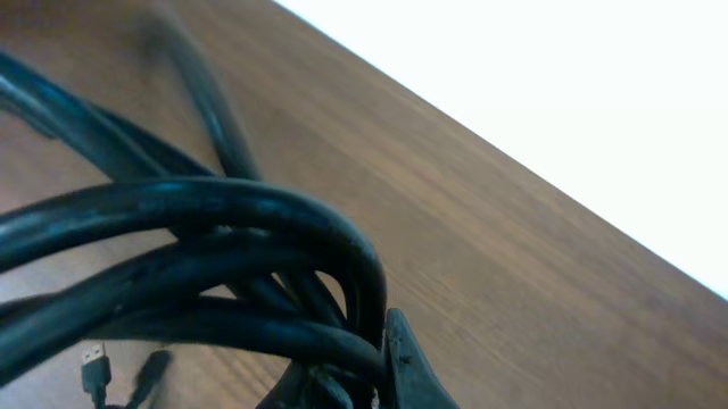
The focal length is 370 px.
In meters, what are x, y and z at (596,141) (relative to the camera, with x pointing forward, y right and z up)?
(0.417, 0.268, 0.070)

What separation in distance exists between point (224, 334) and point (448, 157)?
46.1cm

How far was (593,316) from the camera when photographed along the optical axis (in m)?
0.43

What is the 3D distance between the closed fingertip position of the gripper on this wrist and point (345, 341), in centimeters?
2.2

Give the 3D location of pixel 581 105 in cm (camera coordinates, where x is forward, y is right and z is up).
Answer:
(39.7, 23.9, 10.6)

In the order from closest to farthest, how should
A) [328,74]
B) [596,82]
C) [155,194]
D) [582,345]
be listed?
[155,194] < [596,82] < [582,345] < [328,74]

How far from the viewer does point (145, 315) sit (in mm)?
60

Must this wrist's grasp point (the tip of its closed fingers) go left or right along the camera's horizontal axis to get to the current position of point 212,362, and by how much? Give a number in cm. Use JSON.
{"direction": "left", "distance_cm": 14.4}

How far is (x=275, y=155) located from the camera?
46.1 centimetres

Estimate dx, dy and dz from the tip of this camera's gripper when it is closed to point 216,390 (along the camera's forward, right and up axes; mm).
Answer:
(251, -136, -142)

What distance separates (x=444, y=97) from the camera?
50.7 centimetres

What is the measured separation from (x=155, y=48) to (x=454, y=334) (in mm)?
533

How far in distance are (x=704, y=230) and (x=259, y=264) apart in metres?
0.54

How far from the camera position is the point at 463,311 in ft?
1.35

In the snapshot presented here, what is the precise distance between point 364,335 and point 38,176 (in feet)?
1.59

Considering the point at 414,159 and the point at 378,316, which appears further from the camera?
the point at 414,159

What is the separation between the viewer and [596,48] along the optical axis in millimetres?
349

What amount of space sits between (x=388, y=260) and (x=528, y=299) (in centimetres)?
17.0

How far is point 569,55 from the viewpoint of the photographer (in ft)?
1.21

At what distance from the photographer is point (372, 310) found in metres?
0.08

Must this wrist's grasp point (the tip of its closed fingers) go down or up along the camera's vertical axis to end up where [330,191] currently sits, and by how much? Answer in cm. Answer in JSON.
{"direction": "up", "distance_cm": 4.9}

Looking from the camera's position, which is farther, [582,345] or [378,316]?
[582,345]

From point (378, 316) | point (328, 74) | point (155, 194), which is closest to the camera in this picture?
point (155, 194)

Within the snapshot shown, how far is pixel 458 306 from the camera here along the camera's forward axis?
1.359 feet

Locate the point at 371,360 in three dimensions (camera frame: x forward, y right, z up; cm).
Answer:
(7.0, 0.2, -3.0)

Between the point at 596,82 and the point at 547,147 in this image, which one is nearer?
the point at 596,82

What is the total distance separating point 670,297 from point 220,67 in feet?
2.15
